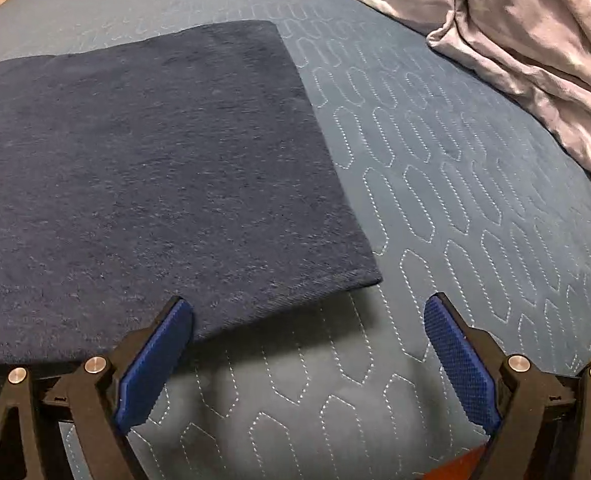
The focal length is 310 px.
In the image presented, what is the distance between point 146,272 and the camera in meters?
0.128

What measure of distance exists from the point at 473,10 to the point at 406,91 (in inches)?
7.32

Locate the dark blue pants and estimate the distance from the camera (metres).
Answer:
(140, 182), 0.147 metres

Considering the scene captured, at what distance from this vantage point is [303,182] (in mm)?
152

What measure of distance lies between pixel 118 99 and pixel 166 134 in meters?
0.056

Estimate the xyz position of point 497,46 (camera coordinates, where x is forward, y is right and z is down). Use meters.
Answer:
(0.277, 0.249, -0.237)

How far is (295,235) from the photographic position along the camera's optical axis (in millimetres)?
137

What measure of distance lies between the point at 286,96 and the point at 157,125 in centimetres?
8.0

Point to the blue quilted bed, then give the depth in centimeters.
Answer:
[461, 209], 20.2 centimeters

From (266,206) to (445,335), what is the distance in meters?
0.094

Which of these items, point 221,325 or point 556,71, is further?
point 556,71

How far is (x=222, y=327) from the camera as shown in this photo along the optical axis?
0.394 ft

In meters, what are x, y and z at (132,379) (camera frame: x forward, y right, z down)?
(0.069, -0.043, 0.037)

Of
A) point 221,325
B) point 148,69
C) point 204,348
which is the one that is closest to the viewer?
point 221,325

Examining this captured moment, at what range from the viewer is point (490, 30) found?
0.893 feet

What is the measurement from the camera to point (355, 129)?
0.229 metres

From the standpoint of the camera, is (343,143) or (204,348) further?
(343,143)

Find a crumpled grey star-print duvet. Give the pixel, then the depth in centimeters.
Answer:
[537,5], 21.0 centimeters

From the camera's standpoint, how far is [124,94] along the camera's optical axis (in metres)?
0.172

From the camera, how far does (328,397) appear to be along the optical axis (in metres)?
0.138
